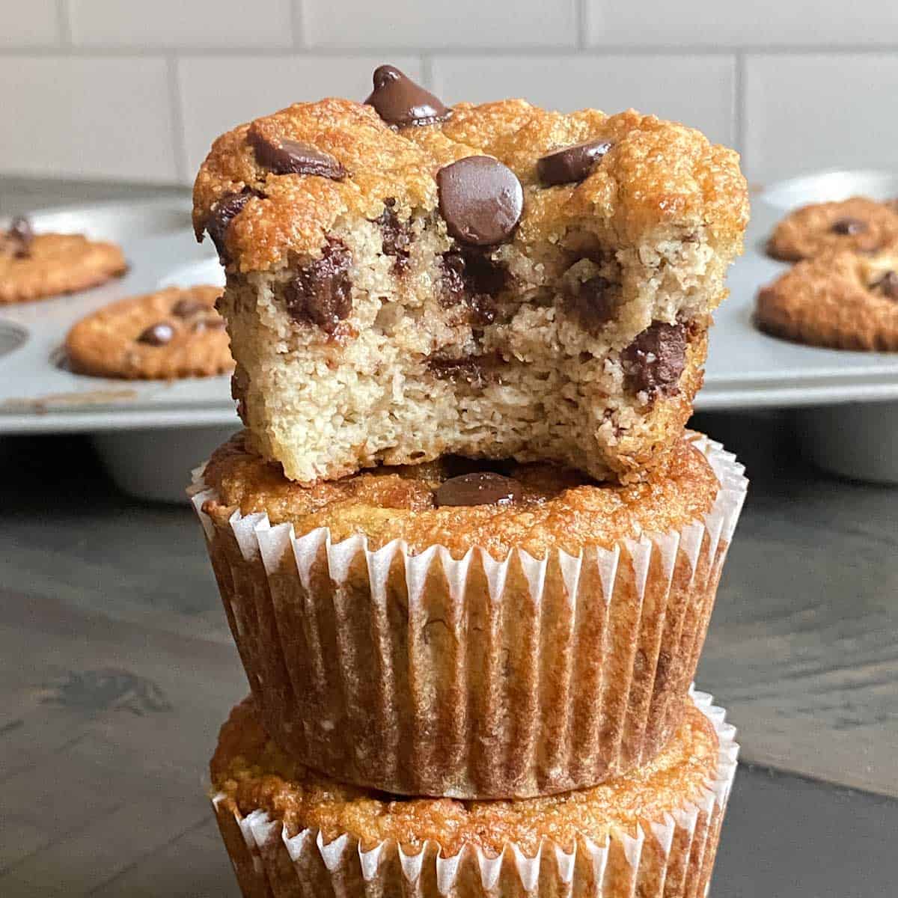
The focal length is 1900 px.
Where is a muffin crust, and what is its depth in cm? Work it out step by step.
Location: (465, 527)
Edges: (206, 502), (709, 506)
Size in pixels = √((709 - 206)² + (506 - 502)²) = 503 px
Actual size ≈ 6.4 cm
Depth = focal length × actual size / size in pixels = 1900 × 6.4 / 503 = 24.2 cm
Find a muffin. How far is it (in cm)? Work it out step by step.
Location: (467, 278)
Edges: (229, 278), (723, 282)
Size in pixels = √((723 - 229)² + (282 - 278)²) = 494 px
Actual size ≈ 6.2 cm
Depth = focal length × actual size / size in pixels = 1900 × 6.2 / 494 = 23.8 cm
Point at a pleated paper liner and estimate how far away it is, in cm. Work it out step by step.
Location: (471, 650)
Edges: (242, 655), (700, 646)
Size in pixels = √((700 - 242)² + (655 - 646)²) = 458 px
Actual size ≈ 5.9 cm
Depth = focal length × actual size / size in pixels = 1900 × 5.9 / 458 = 24.5 cm
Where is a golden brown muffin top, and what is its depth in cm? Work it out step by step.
Location: (494, 129)
Edges: (197, 179), (741, 174)
Size in pixels = √((741 - 197)² + (179 - 174)²) = 544 px
Actual size ≈ 6.7 cm
Depth = focal length × actual size / size in pixels = 1900 × 6.7 / 544 = 23.4 cm
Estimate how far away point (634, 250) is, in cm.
23.0
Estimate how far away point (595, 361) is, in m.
0.238
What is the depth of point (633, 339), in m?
0.235
